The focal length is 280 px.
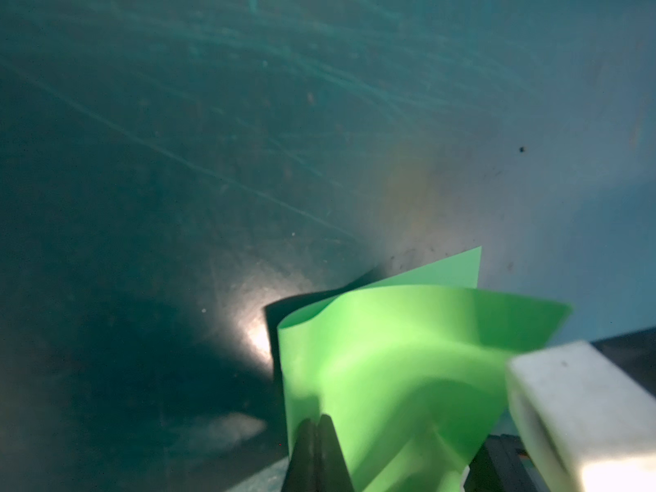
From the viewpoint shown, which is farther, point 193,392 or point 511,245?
point 511,245

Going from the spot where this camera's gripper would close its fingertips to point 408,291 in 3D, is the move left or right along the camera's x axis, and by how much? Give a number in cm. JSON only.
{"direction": "right", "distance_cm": 3.2}

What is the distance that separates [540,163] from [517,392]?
103mm

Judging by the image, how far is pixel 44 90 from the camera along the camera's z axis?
0.152 feet

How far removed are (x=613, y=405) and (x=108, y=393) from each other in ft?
0.385

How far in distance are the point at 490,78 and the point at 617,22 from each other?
0.318 feet

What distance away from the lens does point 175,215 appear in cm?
6.0

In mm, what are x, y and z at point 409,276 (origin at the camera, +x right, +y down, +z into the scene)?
(30, 11, 105)

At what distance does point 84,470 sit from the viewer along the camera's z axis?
0.197 ft

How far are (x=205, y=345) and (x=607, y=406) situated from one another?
0.098 metres

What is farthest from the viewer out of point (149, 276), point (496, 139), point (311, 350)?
point (496, 139)

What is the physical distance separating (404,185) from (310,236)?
0.037 meters

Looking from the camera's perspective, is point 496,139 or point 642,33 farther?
point 642,33

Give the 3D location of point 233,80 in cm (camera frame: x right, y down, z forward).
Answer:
(-2.1, -3.4, 6.1)

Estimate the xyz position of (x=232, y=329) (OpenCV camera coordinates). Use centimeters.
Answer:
(-2.6, 2.1, 7.2)

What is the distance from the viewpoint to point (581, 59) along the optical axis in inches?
5.22

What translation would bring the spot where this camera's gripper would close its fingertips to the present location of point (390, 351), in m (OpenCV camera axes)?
(0.027, -0.019, 0.009)

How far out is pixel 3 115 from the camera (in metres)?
0.044

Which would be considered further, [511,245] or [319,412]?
[511,245]

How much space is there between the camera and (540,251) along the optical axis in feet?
0.512

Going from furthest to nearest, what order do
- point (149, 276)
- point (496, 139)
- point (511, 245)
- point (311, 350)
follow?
1. point (511, 245)
2. point (496, 139)
3. point (311, 350)
4. point (149, 276)

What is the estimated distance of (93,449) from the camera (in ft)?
0.197

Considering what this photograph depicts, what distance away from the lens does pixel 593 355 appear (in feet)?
0.254

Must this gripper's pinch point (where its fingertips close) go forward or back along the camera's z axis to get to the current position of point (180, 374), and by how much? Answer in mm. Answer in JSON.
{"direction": "back", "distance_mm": 24}

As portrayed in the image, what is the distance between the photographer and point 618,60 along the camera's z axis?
0.151 m

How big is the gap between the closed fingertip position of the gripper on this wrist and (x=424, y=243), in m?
0.070

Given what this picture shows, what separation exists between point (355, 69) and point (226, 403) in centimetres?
9.3
